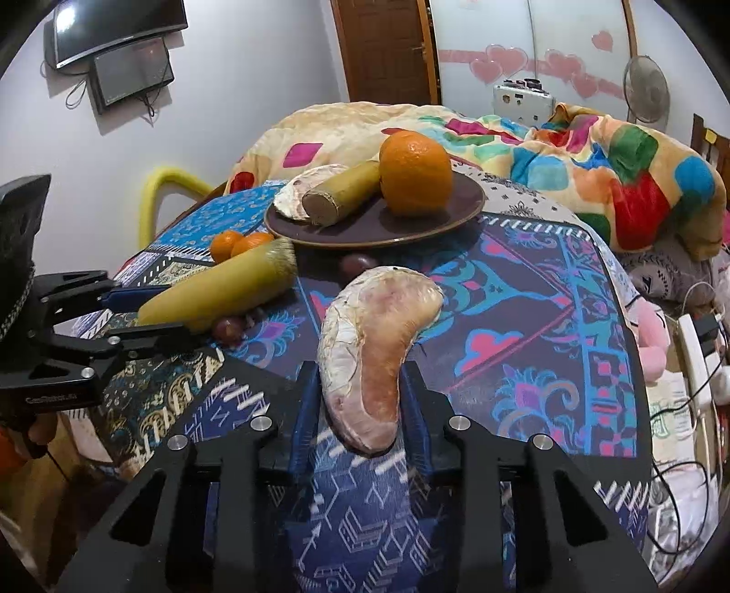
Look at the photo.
Camera-to-spot at pixel 287,449 range, in millimetres? Just the number.

68

How far would I have to move to get from the spot at pixel 287,449 to the spot at pixel 213,179 in a straight line, in millimetres? Just the number.

1618

Checking: how far is the spot at pixel 377,317 from my camera right now, in millimetres? Just the number.

129

Camera-wise, the spot at pixel 428,76 or the spot at pixel 415,330, which is closer?

spot at pixel 415,330

Need depth of the spot at pixel 487,424 from the camera. Give it in millimetres. Just the number.

100

Need the farther of the spot at pixel 126,412 and the spot at pixel 213,179 from the camera.

spot at pixel 213,179

distance from the spot at pixel 126,412 to the spot at pixel 428,76, in millimetres? Just the number.

2120

Could you tell me how far apart the spot at pixel 377,317 and the spot at pixel 487,424 really are, in millimetres? Just the number.

69

